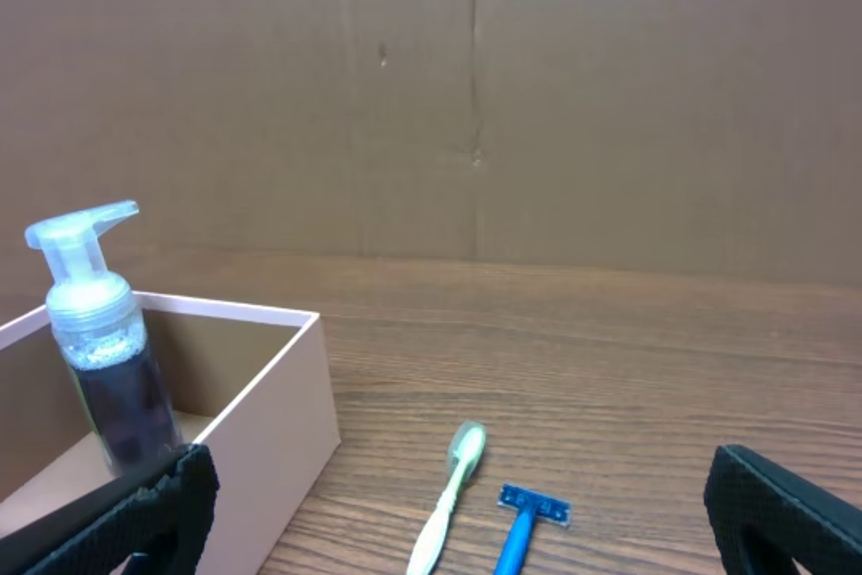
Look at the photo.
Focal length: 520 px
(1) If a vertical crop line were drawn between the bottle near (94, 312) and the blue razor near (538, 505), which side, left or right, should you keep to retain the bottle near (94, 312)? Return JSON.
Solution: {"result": "left"}
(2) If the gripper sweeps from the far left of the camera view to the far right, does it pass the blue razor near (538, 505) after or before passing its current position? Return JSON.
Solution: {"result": "after"}
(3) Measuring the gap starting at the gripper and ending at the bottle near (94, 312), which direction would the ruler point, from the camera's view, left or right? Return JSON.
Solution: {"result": "left"}
